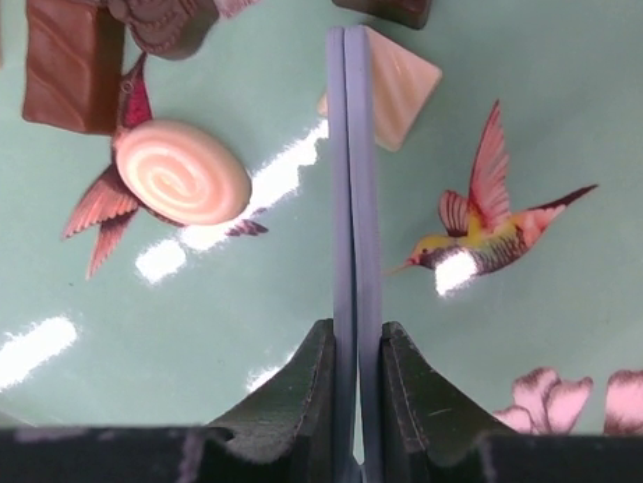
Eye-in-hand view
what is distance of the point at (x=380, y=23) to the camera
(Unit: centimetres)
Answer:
Depth: 15.1 cm.
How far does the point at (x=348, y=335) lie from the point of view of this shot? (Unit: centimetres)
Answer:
Approximately 13.2 cm.
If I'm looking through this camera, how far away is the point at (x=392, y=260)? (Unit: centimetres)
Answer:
Looks like 16.8 cm.
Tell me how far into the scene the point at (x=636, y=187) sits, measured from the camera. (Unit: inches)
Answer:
6.1 in or so.
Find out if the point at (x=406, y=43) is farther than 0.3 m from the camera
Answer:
no
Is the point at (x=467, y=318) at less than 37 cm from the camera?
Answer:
yes
